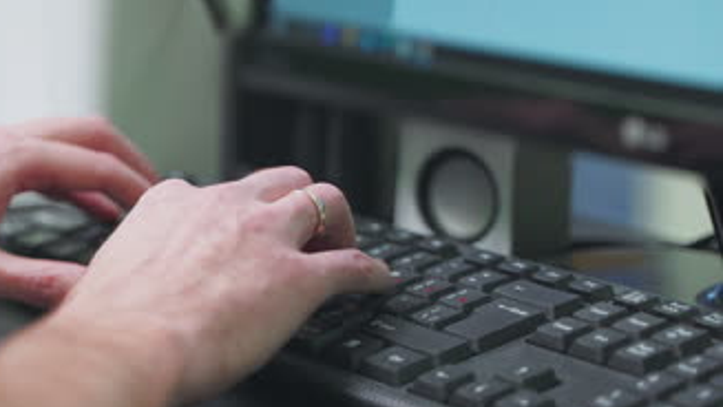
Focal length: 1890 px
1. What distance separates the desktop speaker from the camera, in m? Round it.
Approximately 0.84 meters
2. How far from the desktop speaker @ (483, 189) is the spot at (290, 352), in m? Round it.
Approximately 0.21 meters
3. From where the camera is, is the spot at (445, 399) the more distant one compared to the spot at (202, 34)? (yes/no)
No
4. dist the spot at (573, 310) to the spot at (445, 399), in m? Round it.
Approximately 0.08 meters
